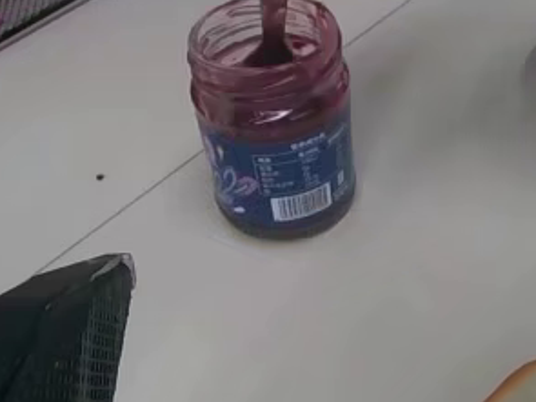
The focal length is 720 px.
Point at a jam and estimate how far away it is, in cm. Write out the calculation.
Location: (275, 122)
Endpoints: (198, 122), (349, 112)
Size in the image = √((349 - 198)² + (122 - 112)²) = 151 px
Real size ≈ 5.3 cm
Distance from the camera = focal length · real size / size in the image = 720 · 5.3 / 151 = 25.3 cm
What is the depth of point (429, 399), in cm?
23.2
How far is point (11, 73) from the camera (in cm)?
38.7
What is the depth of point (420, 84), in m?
0.351
